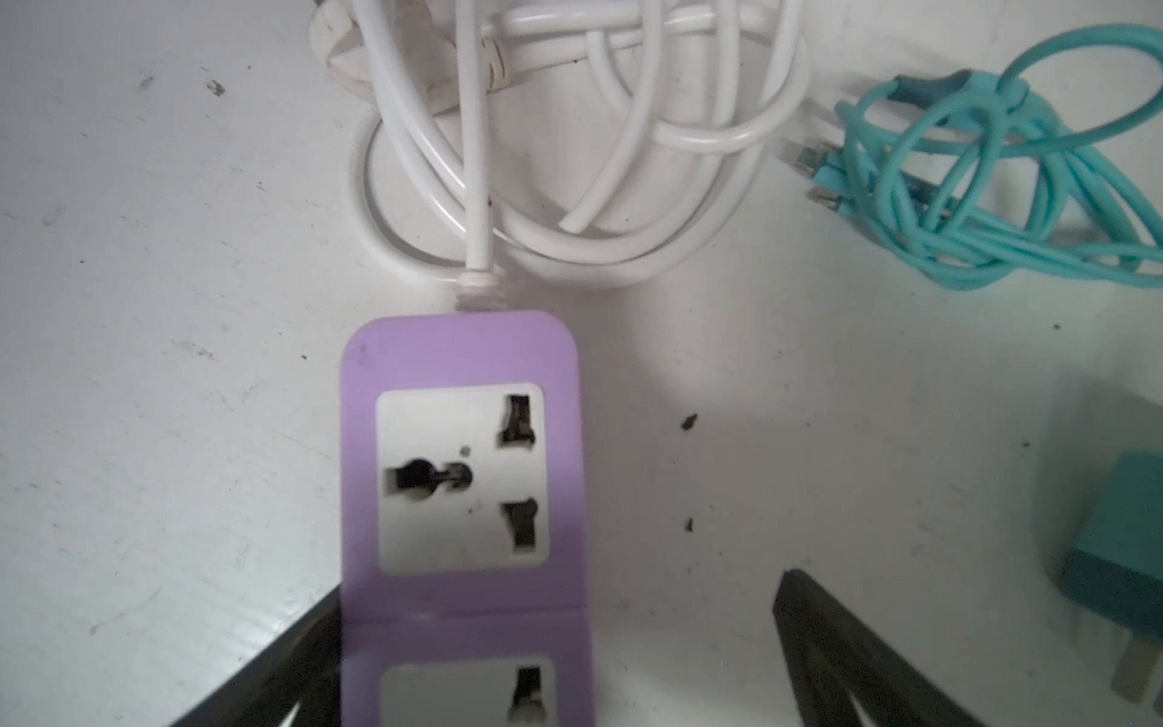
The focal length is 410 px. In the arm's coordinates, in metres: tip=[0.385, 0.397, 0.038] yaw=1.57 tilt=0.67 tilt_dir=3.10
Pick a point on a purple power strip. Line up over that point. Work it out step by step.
Purple power strip: pixel (486, 614)
Spot straight below the gripper: (580, 592)
Error right in the picture ≈ -0.018 m
Error up in the picture ≈ 0.001 m
Picture right, in the arm's axes = (cos(yaw), sin(yaw)) = (cos(1.57), sin(1.57)) = (0.001, 1.000)
Picture up, in the arm's axes = (-sin(yaw), cos(yaw)) = (-1.000, 0.001)
Move = error right · picture right + error up · picture up = -0.018 · (0.001, 1.000) + 0.001 · (-1.000, 0.001) = (-0.001, -0.018) m
Goal = tip + move = (0.385, 0.397) + (-0.001, -0.018) = (0.384, 0.379) m
Distance to move = √((-0.001)² + (-0.018)²) = 0.018 m
Lined up already (within 0.02 m)? 0.018 < 0.02, so yes
